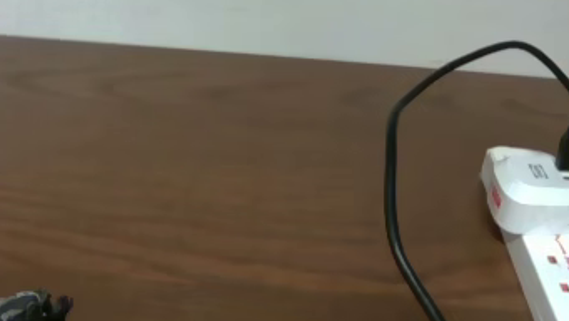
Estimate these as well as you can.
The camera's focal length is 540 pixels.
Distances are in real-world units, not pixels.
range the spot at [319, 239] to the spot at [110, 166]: 18.0cm.
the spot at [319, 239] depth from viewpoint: 36.4cm.
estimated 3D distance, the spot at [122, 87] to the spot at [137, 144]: 11.2cm.
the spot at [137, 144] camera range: 46.3cm.
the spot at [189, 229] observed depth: 37.3cm.
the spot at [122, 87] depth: 55.0cm.
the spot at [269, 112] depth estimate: 51.1cm.
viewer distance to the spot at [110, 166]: 43.4cm.
